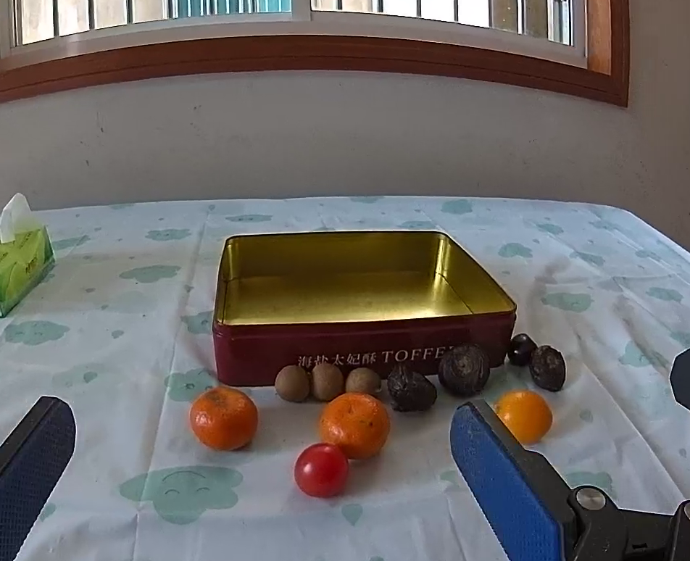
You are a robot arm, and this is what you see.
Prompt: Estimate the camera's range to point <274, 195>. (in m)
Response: 0.851 m

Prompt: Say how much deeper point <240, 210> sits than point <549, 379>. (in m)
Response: 0.360 m

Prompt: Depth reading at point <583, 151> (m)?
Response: 0.917 m

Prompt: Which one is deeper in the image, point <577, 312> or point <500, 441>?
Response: point <577, 312>

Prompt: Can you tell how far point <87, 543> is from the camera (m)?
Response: 0.176 m

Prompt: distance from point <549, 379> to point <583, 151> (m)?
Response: 0.814 m

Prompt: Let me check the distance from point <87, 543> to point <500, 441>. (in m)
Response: 0.213 m

